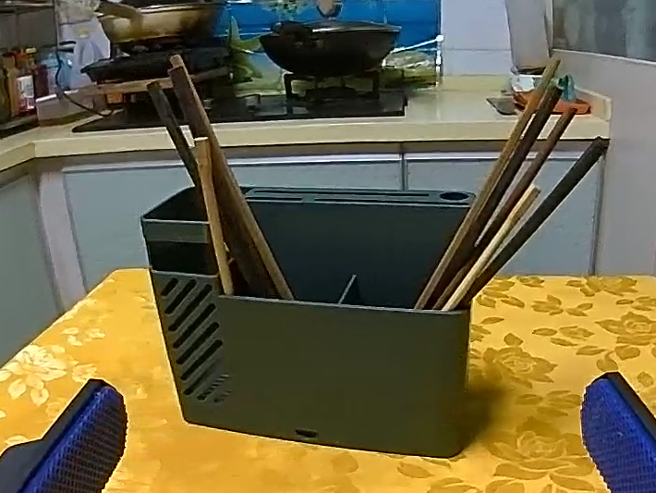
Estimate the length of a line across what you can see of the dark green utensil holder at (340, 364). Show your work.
True size ~ 17.7 cm
Edges: (307, 442), (310, 189)
Size in pixels = sqrt((310 - 307)**2 + (442 - 189)**2) = 253 px
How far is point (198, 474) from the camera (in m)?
0.348
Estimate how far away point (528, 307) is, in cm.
55.3
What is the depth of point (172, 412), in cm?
41.4
